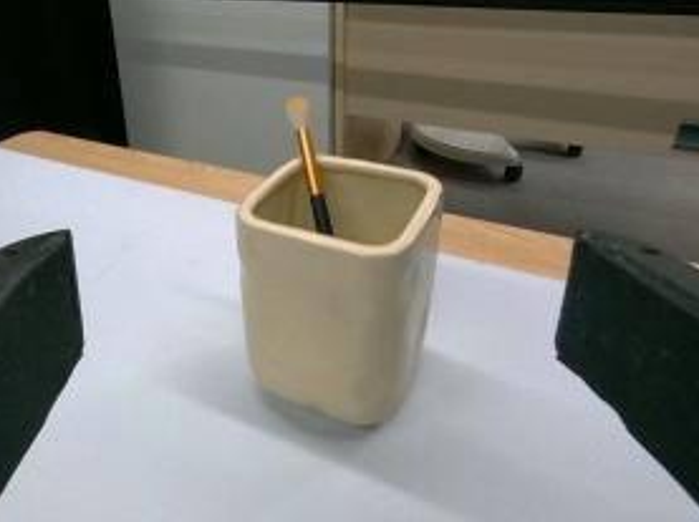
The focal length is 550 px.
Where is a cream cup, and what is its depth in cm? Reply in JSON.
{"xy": [339, 288], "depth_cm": 22.4}
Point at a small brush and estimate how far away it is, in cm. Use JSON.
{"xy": [309, 170], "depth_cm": 28.0}
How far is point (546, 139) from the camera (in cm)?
131.7
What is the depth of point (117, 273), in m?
0.397
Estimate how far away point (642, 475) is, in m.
0.240
